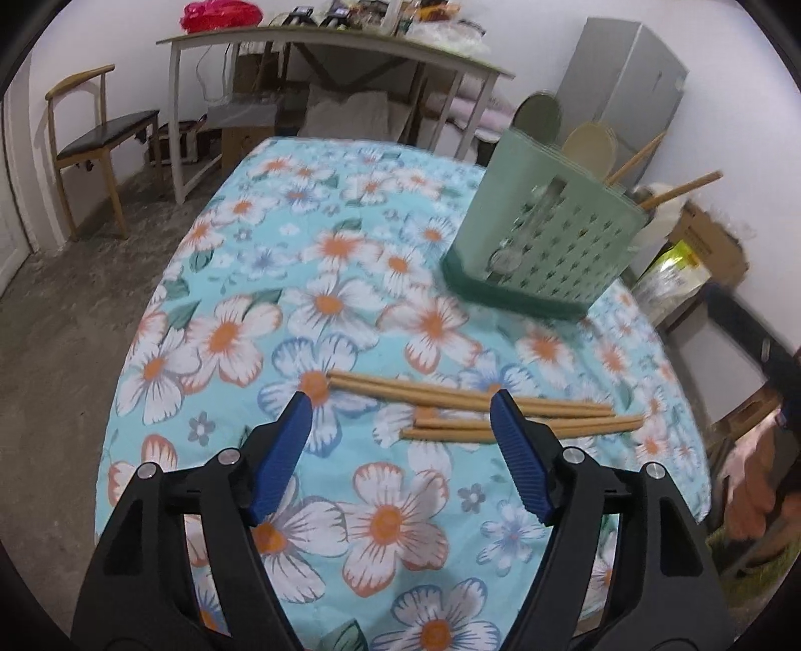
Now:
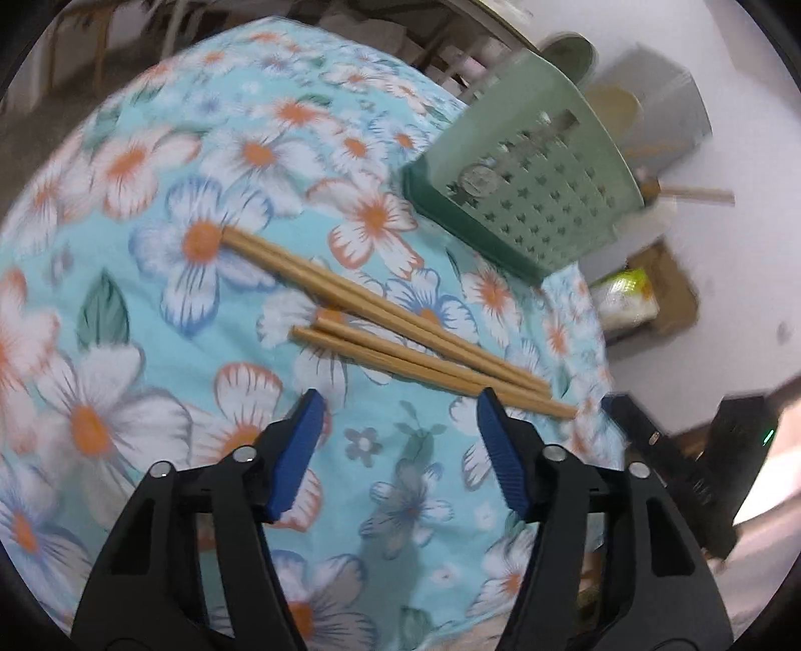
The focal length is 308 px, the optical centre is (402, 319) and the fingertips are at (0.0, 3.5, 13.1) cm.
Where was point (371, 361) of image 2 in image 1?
[462, 437]
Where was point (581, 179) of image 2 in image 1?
[588, 225]
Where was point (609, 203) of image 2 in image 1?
[618, 232]
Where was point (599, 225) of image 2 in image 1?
[617, 251]
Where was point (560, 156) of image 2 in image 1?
[564, 216]
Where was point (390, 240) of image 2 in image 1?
[450, 338]
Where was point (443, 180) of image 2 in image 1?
[476, 269]
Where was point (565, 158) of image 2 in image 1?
[568, 215]
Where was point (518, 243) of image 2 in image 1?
[554, 294]
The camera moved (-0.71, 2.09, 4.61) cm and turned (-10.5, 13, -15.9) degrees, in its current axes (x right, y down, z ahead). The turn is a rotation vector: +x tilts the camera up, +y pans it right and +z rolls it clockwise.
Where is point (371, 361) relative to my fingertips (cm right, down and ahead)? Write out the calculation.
Same point in image 1: (462, 437)
Lens distortion: too large to triangulate
Estimated depth ≈ 13.1 cm
Right of the camera = (x − centre x) × depth ÷ focal length = (371 − 402) × 13.1 ÷ 308 = -1.3 cm
Down from the camera = (y − centre y) × depth ÷ focal length = (361 − 319) × 13.1 ÷ 308 = 1.8 cm
Offset = (right, down, depth) − fingertips = (-1.3, 1.8, 13.1) − (0.0, 3.5, 13.1) = (-1.3, -1.7, 0.0) cm
Would the fingertips close on that exact spot? maybe
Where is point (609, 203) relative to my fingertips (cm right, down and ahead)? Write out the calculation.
Same point in image 1: (618, 232)
Lens distortion: noticeable, but triangulation still works here
With the camera's turn undone = (618, 232) rotated by (10.5, -13, 15.9) degrees = (556, 234)
Disparity in x = 556 − 609 = -53 px
Pixels from centre = 556 − 402 = 154 px
Depth = (focal length × move right − pixels from centre × move ahead) ÷ disparity = (308 × (-0.71) − 154 × 4.61) ÷ (-53) = (-218.68 − 709.94) ÷ (-53) = -928.62 ÷ (-53) = 17.5 cm
Right of the camera ≈ 15.1 cm
Down from the camera ≈ -8.5 cm
Offset = (right, down, depth) − fingertips = (15.1, -8.5, 17.5) − (0.0, 3.5, 13.1) = (15.1, -12.0, 4.4) cm
Would the fingertips close on that exact spot? no
